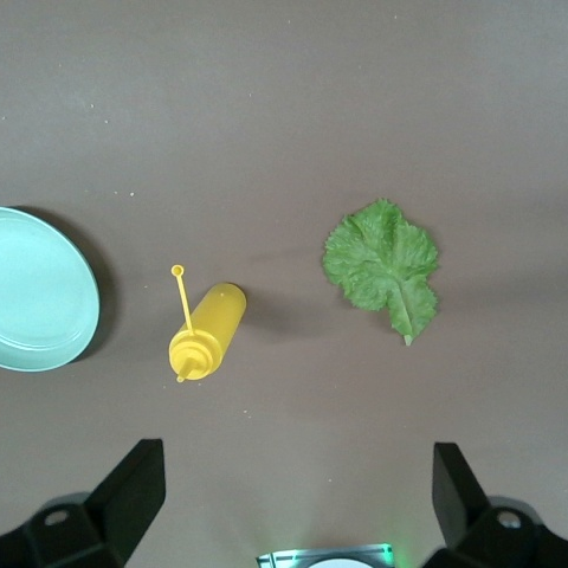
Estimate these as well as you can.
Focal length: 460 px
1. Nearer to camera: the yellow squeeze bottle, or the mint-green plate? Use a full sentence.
The nearer to the camera, of the yellow squeeze bottle and the mint-green plate, is the yellow squeeze bottle.
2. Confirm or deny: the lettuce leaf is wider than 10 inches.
No
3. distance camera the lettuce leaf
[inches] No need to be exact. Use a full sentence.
The camera sees the lettuce leaf at a depth of 20 inches.
